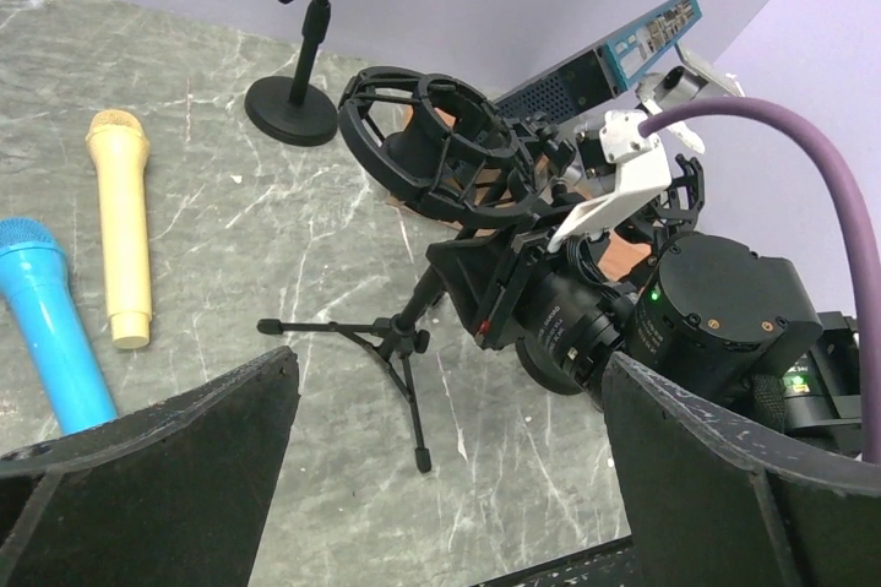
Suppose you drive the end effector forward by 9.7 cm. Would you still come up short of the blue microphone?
yes
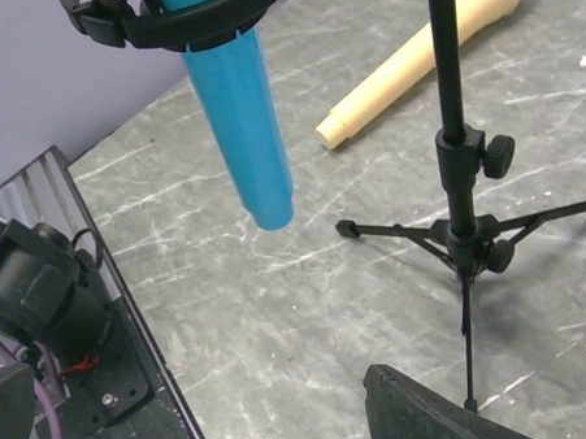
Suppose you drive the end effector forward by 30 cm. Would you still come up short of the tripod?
no
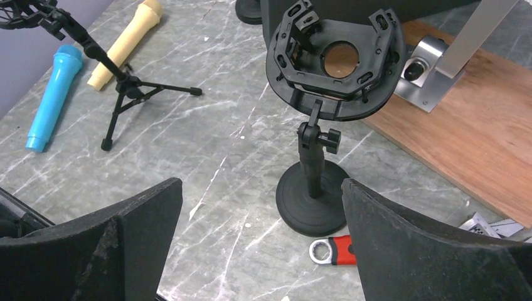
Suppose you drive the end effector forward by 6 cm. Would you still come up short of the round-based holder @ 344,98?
yes
